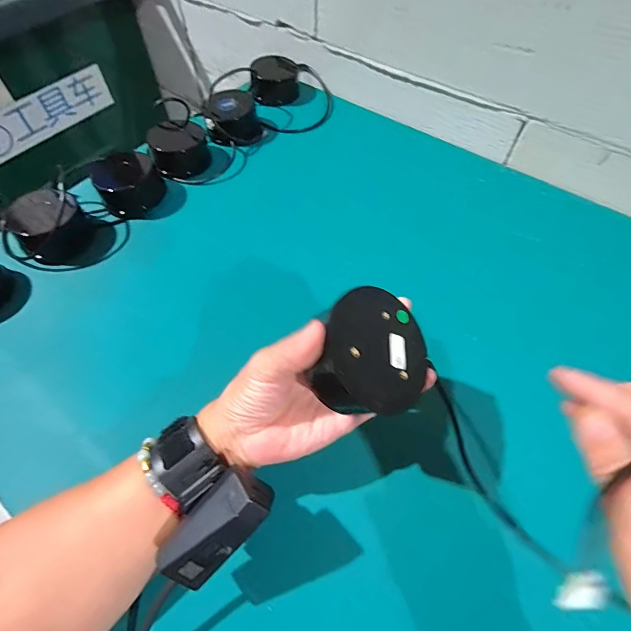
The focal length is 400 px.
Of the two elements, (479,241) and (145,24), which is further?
(145,24)

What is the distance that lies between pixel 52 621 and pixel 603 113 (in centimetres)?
61.9

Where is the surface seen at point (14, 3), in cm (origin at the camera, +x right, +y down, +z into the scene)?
(-41.9, -43.4, 55.7)

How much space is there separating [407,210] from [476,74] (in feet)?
0.569

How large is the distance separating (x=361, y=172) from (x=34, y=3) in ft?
1.776

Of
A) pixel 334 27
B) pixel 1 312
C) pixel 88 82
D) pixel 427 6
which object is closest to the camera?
pixel 1 312

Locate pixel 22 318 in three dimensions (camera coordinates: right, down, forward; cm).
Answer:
(-29.2, 0.3, 40.0)

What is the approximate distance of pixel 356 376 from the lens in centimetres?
21.6

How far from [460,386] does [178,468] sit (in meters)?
0.238

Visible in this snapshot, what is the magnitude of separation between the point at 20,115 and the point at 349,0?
0.578m

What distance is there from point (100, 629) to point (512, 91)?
612 mm

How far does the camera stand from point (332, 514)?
0.958 feet

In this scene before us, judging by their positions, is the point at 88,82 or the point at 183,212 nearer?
the point at 183,212

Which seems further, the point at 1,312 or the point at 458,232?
the point at 458,232

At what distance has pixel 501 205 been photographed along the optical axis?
0.481m

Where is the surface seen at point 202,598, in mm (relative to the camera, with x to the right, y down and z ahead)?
(-75, 187, 265)

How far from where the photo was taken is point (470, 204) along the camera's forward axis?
1.597 feet

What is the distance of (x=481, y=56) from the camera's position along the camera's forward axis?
458 millimetres

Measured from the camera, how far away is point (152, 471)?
25.2 cm

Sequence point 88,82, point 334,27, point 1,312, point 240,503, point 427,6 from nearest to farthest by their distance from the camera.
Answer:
1. point 240,503
2. point 1,312
3. point 427,6
4. point 334,27
5. point 88,82

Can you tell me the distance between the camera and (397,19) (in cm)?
48.1

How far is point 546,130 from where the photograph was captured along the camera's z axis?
0.458 meters

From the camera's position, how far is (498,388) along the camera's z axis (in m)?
0.351
